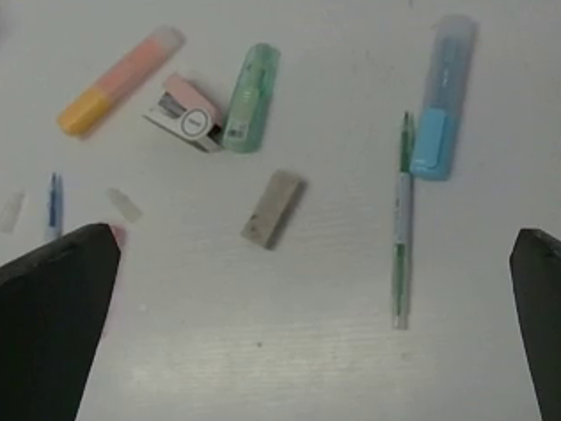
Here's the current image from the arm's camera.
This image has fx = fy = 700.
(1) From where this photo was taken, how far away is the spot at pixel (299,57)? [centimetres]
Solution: 51.6
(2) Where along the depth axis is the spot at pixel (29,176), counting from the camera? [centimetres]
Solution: 58.2
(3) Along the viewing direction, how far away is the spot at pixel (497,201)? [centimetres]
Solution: 43.7
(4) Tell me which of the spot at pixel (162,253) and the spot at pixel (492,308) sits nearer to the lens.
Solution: spot at pixel (492,308)
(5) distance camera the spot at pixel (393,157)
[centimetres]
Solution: 47.0
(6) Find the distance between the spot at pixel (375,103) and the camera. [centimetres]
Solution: 48.5
